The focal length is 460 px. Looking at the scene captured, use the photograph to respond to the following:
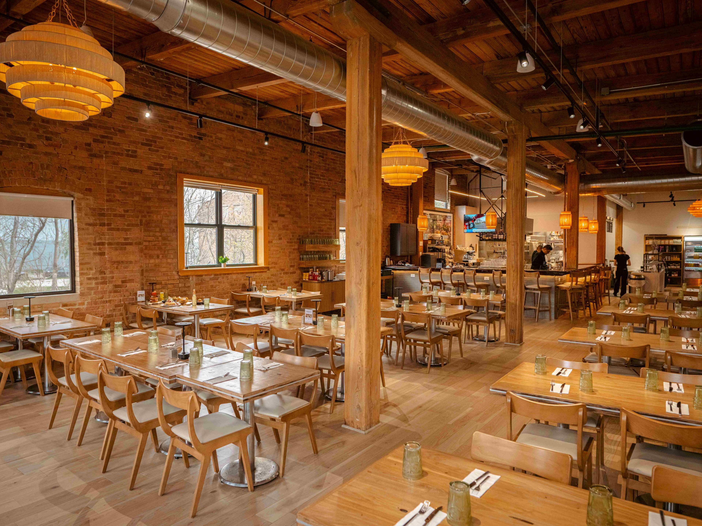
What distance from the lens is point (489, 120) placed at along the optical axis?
993cm

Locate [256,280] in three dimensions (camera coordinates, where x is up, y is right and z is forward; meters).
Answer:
(-0.36, -2.00, 9.70)

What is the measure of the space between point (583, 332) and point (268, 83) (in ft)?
19.0

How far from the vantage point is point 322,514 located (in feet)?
5.68

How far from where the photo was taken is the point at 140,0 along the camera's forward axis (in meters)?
3.11

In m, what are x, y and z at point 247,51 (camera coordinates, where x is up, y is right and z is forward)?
(1.88, -0.92, 4.06)

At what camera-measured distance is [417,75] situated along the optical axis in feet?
25.1

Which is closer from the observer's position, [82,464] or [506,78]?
[82,464]

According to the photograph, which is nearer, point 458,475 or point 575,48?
point 458,475

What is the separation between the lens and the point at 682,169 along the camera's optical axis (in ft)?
48.3

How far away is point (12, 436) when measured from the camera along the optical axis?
418 cm

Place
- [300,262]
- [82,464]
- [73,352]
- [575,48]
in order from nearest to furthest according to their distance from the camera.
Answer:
[82,464], [73,352], [575,48], [300,262]

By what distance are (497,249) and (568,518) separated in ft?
58.6

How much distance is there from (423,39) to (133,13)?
3253mm

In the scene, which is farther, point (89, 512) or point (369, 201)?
point (369, 201)

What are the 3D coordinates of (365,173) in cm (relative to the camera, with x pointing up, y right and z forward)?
(84, 13, 429)

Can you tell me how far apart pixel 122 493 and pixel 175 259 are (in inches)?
215

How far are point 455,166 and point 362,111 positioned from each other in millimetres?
10904

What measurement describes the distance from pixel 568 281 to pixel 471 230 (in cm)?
582

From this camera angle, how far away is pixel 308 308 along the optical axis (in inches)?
324

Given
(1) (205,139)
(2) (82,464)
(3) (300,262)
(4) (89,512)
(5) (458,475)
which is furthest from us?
(3) (300,262)

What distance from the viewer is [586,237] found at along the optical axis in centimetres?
1830

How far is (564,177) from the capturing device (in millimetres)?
13531
